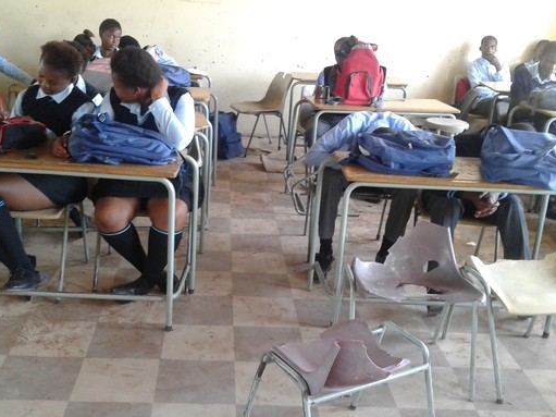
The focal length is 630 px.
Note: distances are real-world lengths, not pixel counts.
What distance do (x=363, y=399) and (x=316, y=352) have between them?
576 mm

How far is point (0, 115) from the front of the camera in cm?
268

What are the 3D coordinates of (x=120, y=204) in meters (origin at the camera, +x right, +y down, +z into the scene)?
(-0.67, -0.02, 2.69)

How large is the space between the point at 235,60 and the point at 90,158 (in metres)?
4.09

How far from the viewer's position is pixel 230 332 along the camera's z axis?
8.69ft

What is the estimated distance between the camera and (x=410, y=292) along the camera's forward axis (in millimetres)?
2462

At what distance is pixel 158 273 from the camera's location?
2.82m

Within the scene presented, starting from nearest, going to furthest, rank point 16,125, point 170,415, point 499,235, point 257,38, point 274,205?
point 170,415, point 16,125, point 499,235, point 274,205, point 257,38

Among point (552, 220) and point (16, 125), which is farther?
point (552, 220)

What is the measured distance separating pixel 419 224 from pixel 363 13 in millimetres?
4407

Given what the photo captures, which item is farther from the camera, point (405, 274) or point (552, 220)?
point (552, 220)

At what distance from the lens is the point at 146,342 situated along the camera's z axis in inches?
99.4

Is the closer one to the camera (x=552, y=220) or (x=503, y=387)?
(x=503, y=387)

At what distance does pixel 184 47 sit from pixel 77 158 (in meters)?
4.04

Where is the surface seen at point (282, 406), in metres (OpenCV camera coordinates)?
(0.01, 0.68, 2.19)

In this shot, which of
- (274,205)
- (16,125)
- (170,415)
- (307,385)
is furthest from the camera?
(274,205)

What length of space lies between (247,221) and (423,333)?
1547 mm

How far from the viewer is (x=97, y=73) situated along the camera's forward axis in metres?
3.92

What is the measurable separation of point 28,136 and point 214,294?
1085mm

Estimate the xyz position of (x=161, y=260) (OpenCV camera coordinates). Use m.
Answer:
(-0.51, 0.23, 2.77)

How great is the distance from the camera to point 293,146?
16.3 feet

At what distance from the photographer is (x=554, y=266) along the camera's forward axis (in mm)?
2441

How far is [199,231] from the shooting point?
3640 millimetres
